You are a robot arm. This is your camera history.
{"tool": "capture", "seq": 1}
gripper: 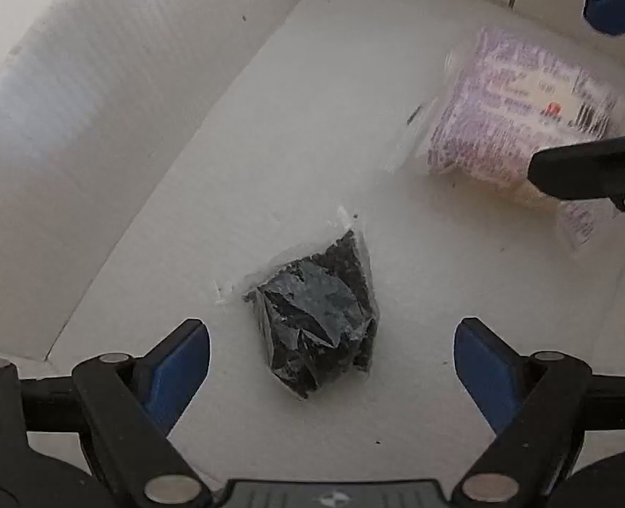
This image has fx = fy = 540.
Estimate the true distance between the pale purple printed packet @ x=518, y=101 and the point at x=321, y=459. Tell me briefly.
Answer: Roughly 16.0 centimeters.
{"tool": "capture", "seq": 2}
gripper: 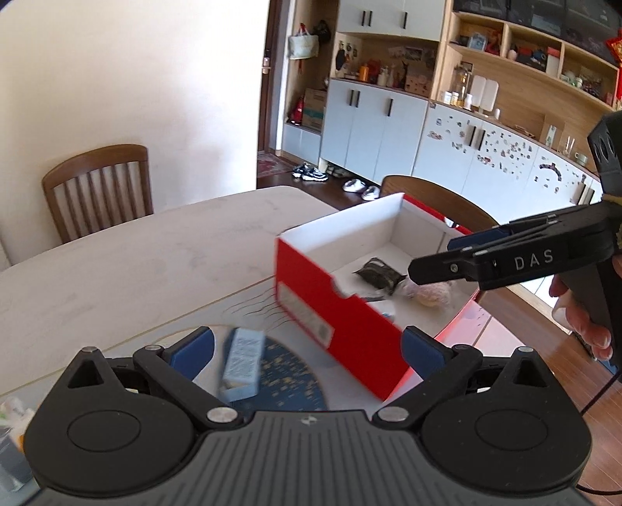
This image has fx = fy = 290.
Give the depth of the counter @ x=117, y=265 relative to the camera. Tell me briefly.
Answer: Estimated at 42.4 centimeters.
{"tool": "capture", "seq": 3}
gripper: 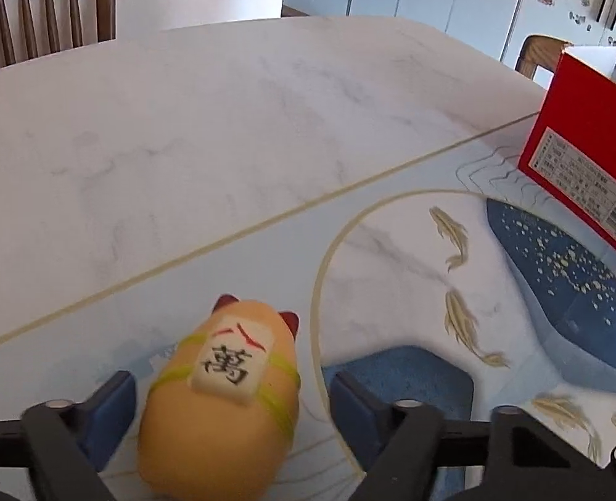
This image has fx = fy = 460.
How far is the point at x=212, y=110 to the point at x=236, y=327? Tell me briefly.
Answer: Roughly 23.5 centimeters in a straight line.
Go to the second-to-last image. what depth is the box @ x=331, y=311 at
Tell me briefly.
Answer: Estimated at 31.7 centimeters.
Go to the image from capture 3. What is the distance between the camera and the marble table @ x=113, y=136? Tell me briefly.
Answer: Close to 28.6 centimeters.
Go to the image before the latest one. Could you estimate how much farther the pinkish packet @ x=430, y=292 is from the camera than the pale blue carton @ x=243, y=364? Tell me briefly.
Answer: Close to 11.1 centimeters.
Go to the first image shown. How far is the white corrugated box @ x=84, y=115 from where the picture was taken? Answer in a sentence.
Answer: I'd estimate 17.5 centimeters.
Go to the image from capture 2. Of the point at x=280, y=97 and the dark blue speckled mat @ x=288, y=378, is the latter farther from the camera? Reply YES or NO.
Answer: NO
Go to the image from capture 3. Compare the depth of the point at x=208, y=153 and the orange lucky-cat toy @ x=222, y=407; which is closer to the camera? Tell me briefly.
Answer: the orange lucky-cat toy @ x=222, y=407
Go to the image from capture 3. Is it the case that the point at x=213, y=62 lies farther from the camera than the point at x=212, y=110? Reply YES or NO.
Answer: YES
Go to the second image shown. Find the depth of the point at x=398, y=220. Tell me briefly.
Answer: 53.2 centimeters from the camera.
